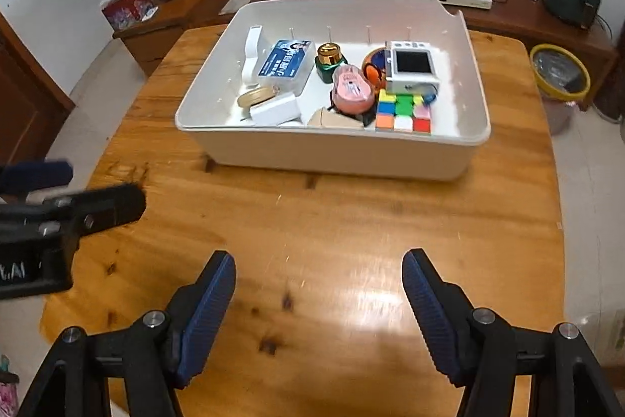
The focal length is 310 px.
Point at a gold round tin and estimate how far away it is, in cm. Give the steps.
Position in the image: (255, 96)
Edge pixels: (237, 103), (277, 88)
Size in the image = sqrt((277 - 237)^2 + (103 - 88)^2) = 43 px
Real size: about 5.3 cm
Depth = focal length * real size / size in the image = 310 * 5.3 / 43 = 38.2 cm
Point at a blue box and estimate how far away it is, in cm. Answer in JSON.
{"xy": [284, 59], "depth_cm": 39.2}
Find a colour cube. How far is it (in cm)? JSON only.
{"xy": [404, 116], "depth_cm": 28.8}
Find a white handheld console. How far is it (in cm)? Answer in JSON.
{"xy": [414, 67], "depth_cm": 29.9}
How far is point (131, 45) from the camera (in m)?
1.181
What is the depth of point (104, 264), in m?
0.320
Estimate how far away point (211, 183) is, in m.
0.353
